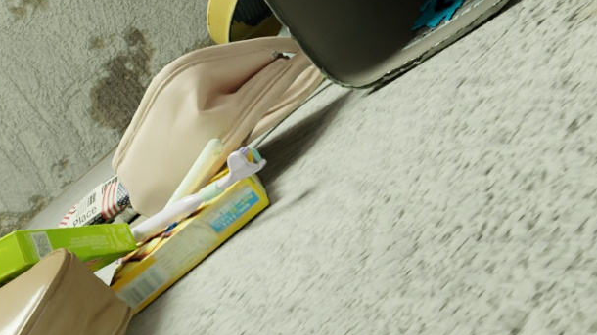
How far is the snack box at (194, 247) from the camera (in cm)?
71.6
